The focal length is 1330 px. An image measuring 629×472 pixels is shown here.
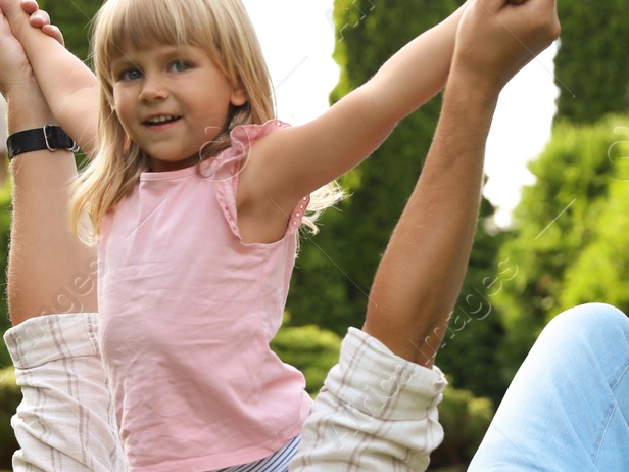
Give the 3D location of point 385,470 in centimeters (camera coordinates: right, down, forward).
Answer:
(10, 32, 177)

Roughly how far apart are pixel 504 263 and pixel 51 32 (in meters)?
9.96

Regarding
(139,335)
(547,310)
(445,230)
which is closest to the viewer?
(445,230)

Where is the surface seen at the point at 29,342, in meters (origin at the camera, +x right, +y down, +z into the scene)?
(-0.51, 0.19, 2.44)

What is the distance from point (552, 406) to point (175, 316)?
2.55ft

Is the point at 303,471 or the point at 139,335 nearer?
the point at 303,471

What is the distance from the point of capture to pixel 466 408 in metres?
10.3

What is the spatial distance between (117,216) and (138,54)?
0.28 m

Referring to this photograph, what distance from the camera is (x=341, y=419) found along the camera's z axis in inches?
70.5

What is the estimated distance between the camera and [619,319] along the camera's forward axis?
2.61 meters

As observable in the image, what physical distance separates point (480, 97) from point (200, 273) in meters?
0.62

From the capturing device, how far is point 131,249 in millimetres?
2251

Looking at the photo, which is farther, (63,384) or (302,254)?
(302,254)

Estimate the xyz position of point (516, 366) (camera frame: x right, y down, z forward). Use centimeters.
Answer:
(190, 123, 1240)

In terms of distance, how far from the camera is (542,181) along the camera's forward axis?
12484 mm

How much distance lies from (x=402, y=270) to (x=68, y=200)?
2.98ft

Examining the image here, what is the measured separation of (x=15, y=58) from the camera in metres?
2.58

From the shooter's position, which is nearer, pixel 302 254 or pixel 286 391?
pixel 286 391

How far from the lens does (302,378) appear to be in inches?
91.4

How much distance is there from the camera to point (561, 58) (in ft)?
48.8

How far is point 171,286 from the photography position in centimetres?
218

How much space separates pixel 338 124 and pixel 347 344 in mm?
409

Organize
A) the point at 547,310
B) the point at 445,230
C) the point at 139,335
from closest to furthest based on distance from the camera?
1. the point at 445,230
2. the point at 139,335
3. the point at 547,310
